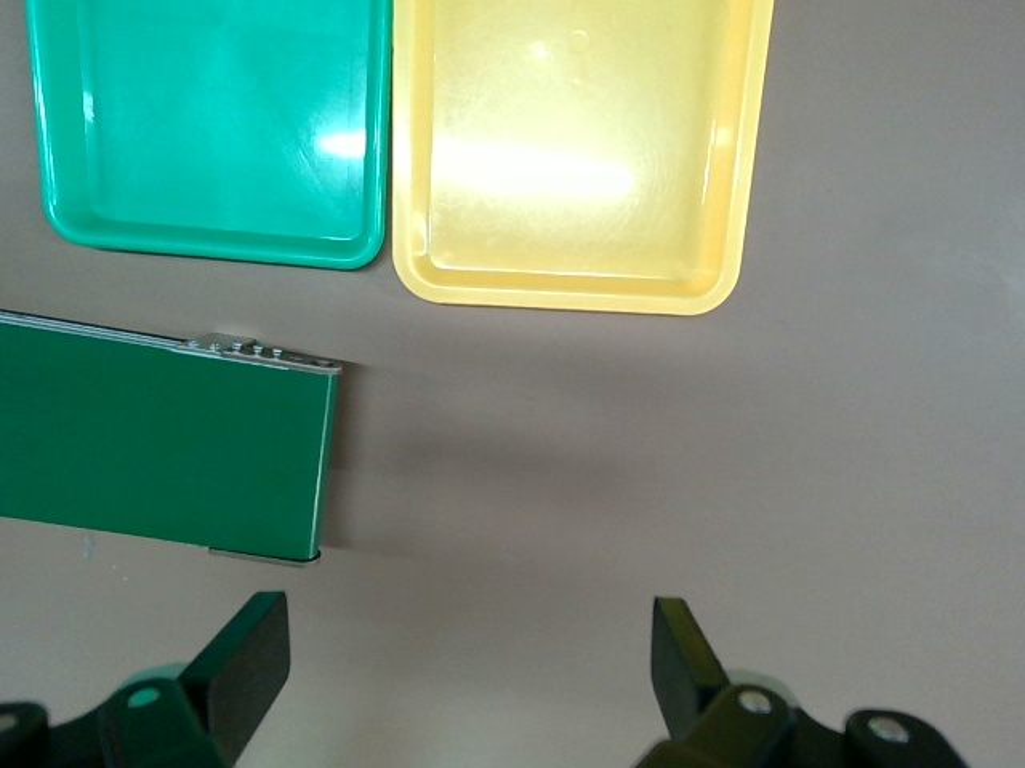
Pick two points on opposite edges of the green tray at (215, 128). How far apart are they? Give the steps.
True span ≈ 25.0 cm
Edge pixels: (39, 134), (386, 134)
Apparent span = 386 - 39 = 347 px
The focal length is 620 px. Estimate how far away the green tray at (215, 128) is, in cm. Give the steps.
Depth = focal length × true span / apparent span = 620 × 25.0 / 347 = 44.7 cm
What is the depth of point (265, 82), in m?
0.460
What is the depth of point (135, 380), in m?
0.440
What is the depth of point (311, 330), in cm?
50.6
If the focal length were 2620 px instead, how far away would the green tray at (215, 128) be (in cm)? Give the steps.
Depth = focal length × true span / apparent span = 2620 × 25.0 / 347 = 188.8 cm
